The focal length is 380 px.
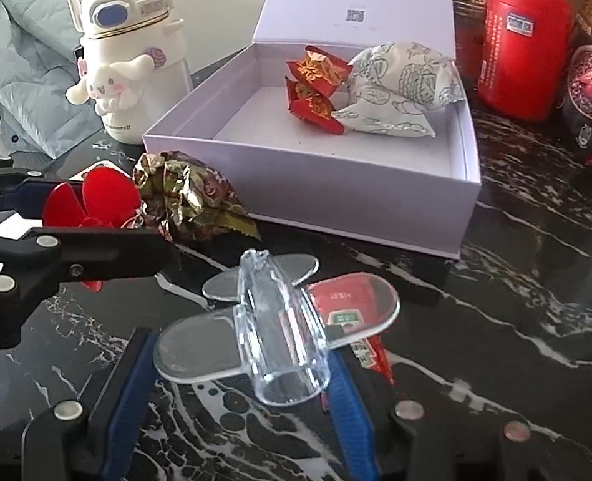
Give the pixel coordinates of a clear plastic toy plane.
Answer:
(272, 335)

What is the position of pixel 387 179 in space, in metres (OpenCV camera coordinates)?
(0.053, -0.034, 0.214)

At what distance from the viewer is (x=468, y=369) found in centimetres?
18.4

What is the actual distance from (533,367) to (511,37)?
329 mm

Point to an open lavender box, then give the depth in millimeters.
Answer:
(303, 191), 239 millimeters

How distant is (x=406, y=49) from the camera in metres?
0.297

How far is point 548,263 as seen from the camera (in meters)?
0.232

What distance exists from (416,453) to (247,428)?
11.9cm

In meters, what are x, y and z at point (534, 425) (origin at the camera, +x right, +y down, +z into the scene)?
(0.130, 0.095, 0.156)

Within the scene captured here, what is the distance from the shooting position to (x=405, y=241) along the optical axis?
242 mm

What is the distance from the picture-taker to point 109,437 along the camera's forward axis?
67 mm

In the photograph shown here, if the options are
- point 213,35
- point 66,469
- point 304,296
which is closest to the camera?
point 66,469

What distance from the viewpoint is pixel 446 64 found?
0.293 m

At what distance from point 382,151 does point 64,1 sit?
0.812m

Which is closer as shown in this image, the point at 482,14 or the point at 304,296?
the point at 304,296

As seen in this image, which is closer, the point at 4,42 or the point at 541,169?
the point at 541,169

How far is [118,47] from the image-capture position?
0.873 feet

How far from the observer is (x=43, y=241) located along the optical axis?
0.318 feet

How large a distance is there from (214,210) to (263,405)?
0.121 meters
